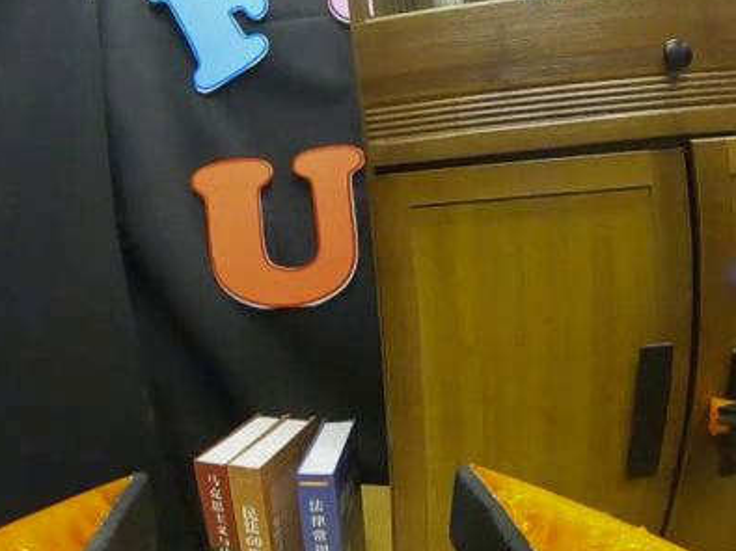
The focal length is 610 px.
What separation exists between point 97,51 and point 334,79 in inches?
18.26

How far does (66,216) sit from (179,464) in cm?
60.4

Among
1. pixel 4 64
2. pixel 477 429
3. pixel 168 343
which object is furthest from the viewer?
pixel 168 343

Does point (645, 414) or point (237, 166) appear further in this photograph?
point (237, 166)

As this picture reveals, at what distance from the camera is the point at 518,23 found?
450mm

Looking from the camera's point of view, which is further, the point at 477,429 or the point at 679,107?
the point at 477,429

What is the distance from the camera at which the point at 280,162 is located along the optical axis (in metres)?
1.000

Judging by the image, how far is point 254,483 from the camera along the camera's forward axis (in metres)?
0.578

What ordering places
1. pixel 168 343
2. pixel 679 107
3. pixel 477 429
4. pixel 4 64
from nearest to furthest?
pixel 679 107
pixel 477 429
pixel 4 64
pixel 168 343

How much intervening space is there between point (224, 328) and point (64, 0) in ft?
2.506

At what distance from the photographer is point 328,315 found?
3.361ft

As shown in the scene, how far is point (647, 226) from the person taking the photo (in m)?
0.454

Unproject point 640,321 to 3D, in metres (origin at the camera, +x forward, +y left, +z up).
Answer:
(0.470, -0.232, -0.048)

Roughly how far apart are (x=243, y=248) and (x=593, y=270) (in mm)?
688

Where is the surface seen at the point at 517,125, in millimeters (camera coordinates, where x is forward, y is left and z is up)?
(463, -124, 137)

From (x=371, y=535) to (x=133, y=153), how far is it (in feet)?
2.761

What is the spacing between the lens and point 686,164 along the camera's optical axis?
439mm

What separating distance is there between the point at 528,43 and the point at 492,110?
74 mm

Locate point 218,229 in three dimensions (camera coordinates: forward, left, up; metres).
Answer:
(1.025, 0.263, 0.090)

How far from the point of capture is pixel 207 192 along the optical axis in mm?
1019

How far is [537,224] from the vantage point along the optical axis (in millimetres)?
474

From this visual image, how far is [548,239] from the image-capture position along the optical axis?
0.475 meters

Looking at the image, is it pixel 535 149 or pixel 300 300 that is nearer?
pixel 535 149
